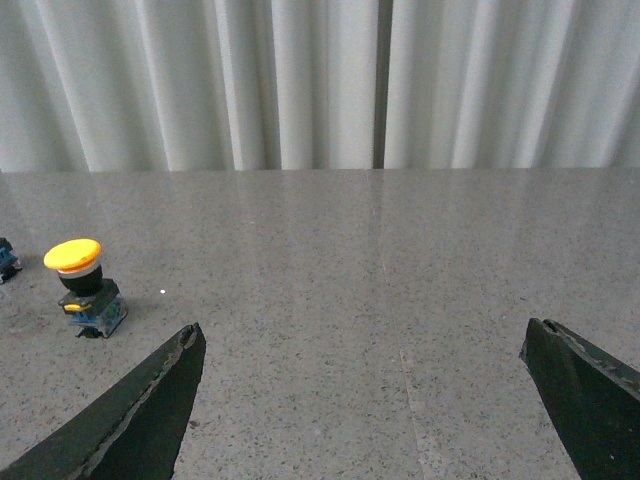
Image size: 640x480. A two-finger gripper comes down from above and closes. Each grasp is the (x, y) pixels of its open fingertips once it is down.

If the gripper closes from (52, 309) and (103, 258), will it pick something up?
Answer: Yes

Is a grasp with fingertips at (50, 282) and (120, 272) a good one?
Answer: Yes

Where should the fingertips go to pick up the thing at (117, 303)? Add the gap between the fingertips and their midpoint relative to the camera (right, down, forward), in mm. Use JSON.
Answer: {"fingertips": [[42, 284], [122, 283]], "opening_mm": 65, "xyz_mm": [-190, 31, 316]}

